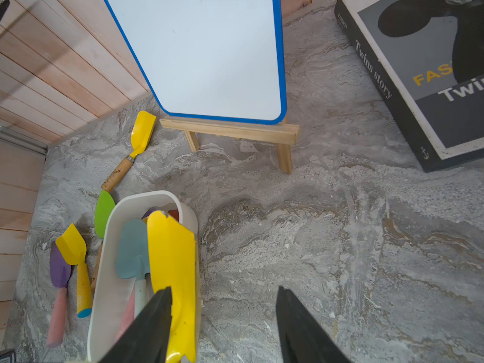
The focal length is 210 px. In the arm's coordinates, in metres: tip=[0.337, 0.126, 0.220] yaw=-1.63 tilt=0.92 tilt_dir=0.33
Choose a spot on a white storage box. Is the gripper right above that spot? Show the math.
White storage box: at (134, 199)
Where the gripper would land: (298, 279)
Error right in the image ≈ -0.248 m
Error up in the image ≈ 0.113 m
Image right, in the arm's axes = (cos(yaw), sin(yaw)) = (cos(-1.63), sin(-1.63)) = (-0.059, -0.998)
Image up, in the arm's axes = (-sin(yaw), cos(yaw)) = (0.998, -0.059)
Move = error right × image right + error up × image up = -0.248 × (-0.059, -0.998) + 0.113 × (0.998, -0.059) = (0.127, 0.241) m
New position = tip + move = (0.337, 0.126) + (0.127, 0.241) = (0.464, 0.367) m
Distance to move = √(0.127² + 0.241²) = 0.272 m
Lined up (within 0.02 m)? 0.272 ≥ 0.02, so no
